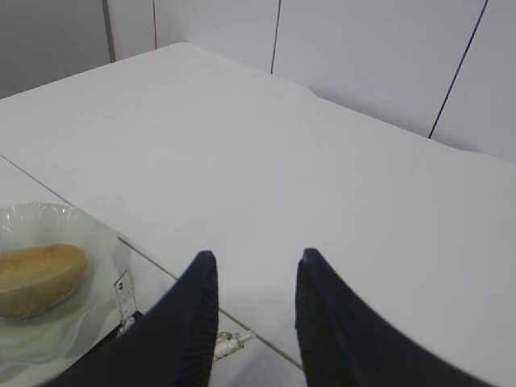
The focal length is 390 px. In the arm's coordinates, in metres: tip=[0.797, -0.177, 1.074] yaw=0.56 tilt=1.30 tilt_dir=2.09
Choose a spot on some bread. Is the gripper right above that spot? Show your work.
Bread: pixel (38, 276)
Spot straight below the gripper: below the picture
Gap right in the picture ~ -0.181 m
Gap up in the picture ~ 0.170 m
Picture right, in the arm's axes = (cos(yaw), sin(yaw)) = (cos(0.56), sin(0.56)) = (0.847, 0.531)
Picture up, in the arm's axes = (-sin(yaw), cos(yaw)) = (-0.531, 0.847)
Move = gap right * picture right + gap up * picture up = -0.181 * (0.847, 0.531) + 0.170 * (-0.531, 0.847) = (-0.244, 0.048) m
Target = tip + move = (0.797, -0.177) + (-0.244, 0.048) = (0.553, -0.129) m
Length of the move = sqrt((-0.244)**2 + 0.048**2) = 0.249 m
Lined up (within 0.02 m)? 0.249 >= 0.02, so no
